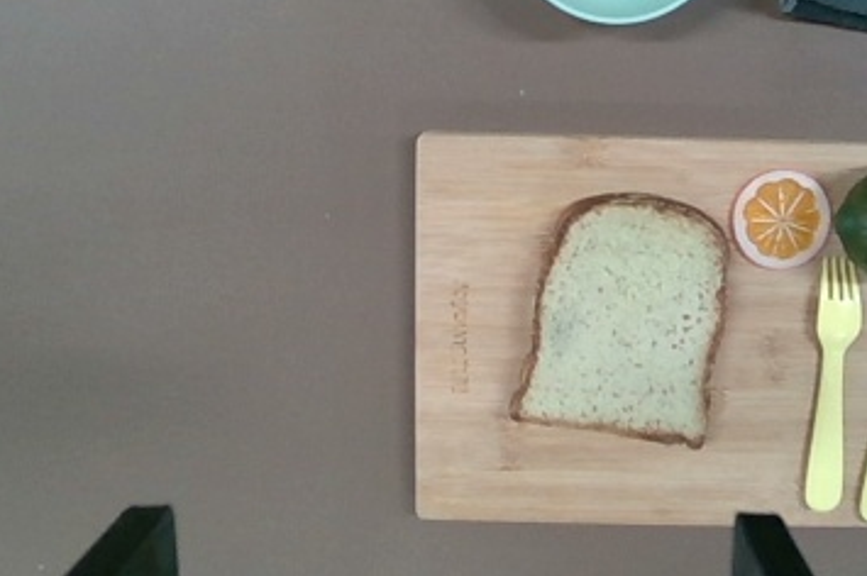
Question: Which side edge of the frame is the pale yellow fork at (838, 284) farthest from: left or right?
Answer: left

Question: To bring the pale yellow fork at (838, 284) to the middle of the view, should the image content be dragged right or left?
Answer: left

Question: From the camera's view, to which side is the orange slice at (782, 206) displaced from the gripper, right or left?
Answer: right

